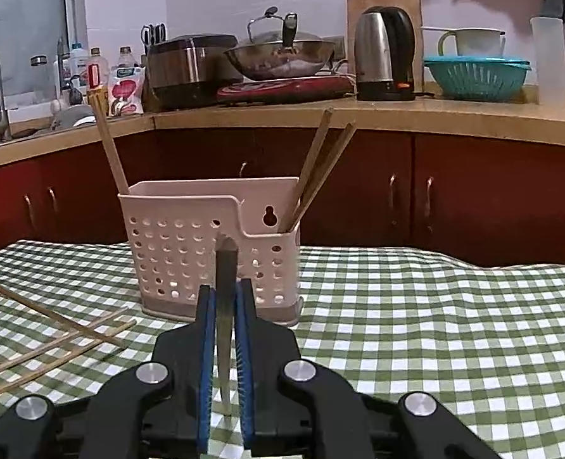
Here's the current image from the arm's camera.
the point at 312,178 camera depth - 32.8 cm.
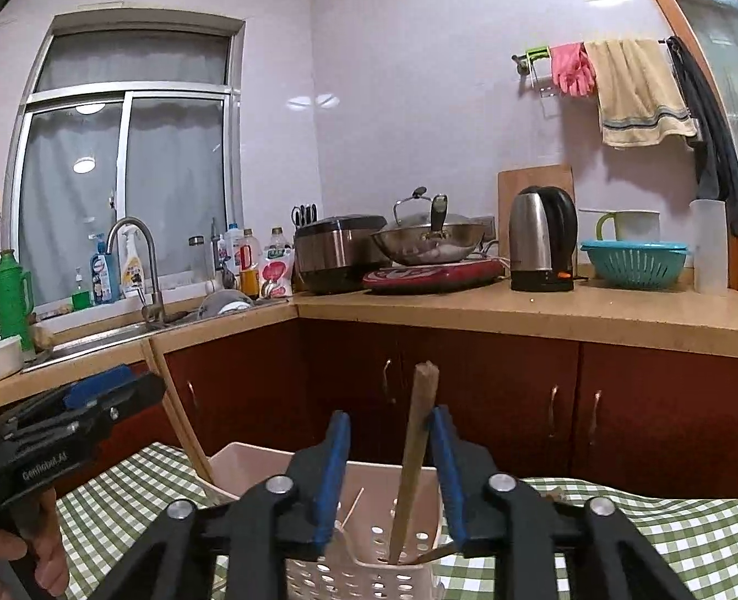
the point at 208,288 camera depth - 119.2 cm.
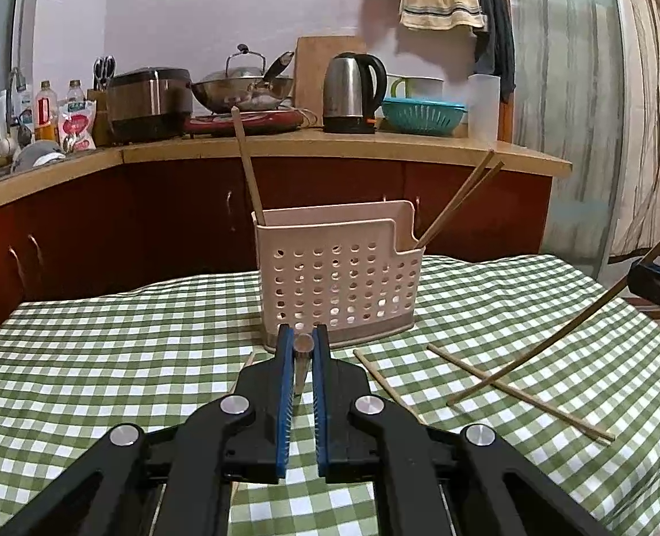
the point at 48,207 camera depth - 56.3 cm.
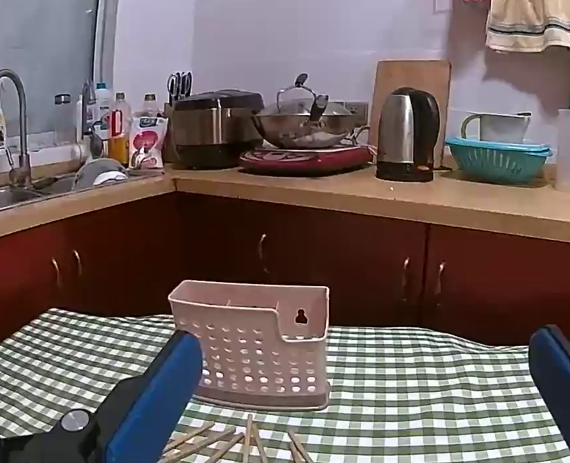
the point at 515,0 camera depth - 88.0 cm.
